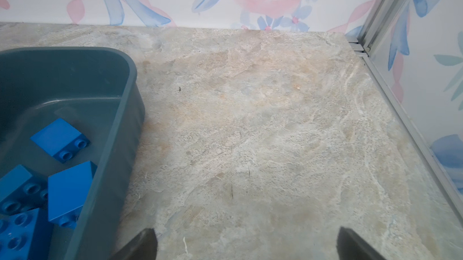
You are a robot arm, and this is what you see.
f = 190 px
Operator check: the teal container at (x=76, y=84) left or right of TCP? Left
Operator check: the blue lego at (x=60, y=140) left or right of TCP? Left
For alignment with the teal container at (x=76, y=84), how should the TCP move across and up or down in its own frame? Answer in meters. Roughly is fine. Left: 0.21 m, up: 0.03 m
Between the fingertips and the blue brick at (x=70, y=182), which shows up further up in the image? The blue brick at (x=70, y=182)
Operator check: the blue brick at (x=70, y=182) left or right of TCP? Left
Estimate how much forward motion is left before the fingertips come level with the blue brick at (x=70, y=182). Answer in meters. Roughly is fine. 0.07 m
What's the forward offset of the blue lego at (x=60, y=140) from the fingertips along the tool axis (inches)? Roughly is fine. 5 in
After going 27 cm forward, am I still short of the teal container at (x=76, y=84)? No
